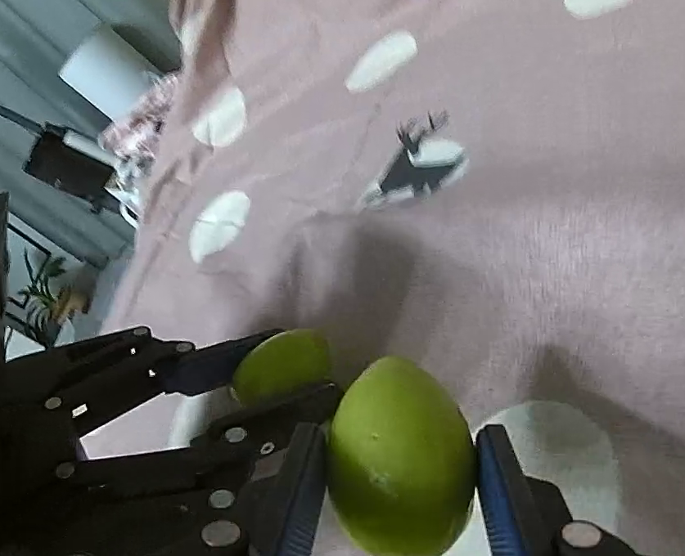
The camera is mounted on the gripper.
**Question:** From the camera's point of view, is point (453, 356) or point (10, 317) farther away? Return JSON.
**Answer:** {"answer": "point (10, 317)"}

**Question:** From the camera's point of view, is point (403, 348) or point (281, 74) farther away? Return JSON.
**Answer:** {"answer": "point (281, 74)"}

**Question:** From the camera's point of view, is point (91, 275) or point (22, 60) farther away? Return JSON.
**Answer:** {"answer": "point (91, 275)"}

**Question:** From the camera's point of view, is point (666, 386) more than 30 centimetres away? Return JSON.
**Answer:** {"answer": false}

